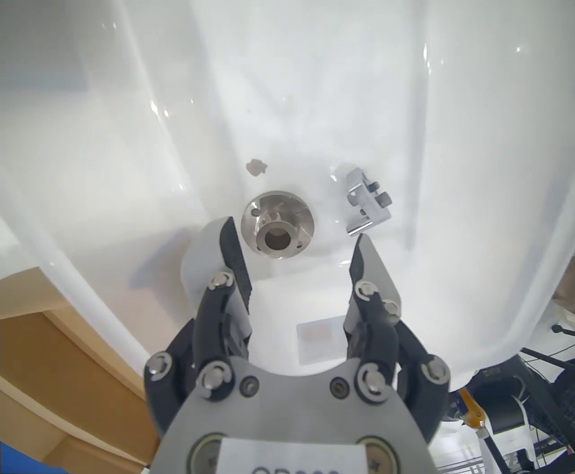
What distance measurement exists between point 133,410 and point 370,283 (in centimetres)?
38.6

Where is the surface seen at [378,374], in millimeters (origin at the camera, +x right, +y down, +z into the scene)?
(27, 39, 60)

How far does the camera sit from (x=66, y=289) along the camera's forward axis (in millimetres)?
67

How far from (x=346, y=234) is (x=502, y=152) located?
0.130 metres

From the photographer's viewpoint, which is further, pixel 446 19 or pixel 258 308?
pixel 258 308

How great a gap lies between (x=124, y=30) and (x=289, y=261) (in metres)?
0.181

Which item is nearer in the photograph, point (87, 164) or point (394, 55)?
point (394, 55)

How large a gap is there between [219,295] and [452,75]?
0.185m

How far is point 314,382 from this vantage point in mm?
60

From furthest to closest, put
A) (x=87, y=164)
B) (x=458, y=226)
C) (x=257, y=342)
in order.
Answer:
(x=257, y=342)
(x=458, y=226)
(x=87, y=164)

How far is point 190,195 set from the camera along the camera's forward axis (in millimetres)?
153

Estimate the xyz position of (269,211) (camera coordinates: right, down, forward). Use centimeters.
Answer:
(-0.9, -1.8, 14.2)

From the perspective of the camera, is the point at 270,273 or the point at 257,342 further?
the point at 257,342

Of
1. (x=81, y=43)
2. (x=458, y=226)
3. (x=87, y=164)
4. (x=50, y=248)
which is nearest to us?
(x=50, y=248)

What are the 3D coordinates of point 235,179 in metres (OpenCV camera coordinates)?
(-0.034, -0.041, 0.150)

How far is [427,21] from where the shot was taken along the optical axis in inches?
4.32

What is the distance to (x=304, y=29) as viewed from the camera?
0.112 m

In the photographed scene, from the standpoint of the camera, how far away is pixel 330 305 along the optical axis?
216mm

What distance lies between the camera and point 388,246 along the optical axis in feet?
0.606

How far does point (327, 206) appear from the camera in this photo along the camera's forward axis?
16.4 centimetres

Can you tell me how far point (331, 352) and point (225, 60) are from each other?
0.292 m

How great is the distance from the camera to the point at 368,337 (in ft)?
0.242

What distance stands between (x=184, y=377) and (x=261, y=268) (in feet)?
0.387
